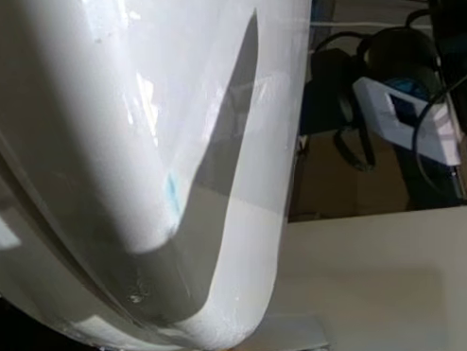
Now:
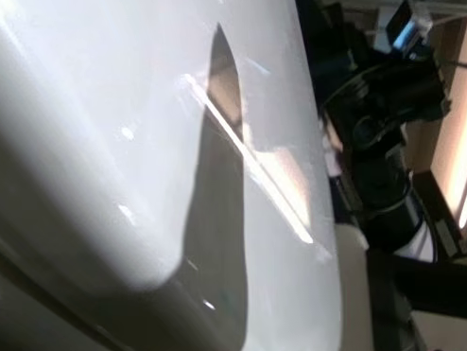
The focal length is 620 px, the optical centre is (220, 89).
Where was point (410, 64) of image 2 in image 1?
out of view
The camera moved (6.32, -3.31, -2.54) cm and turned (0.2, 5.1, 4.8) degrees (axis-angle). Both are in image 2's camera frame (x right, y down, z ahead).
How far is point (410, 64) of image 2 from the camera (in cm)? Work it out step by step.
Same point in image 1: out of view, so can't triangulate
Estimated depth ≈ 62.6 cm
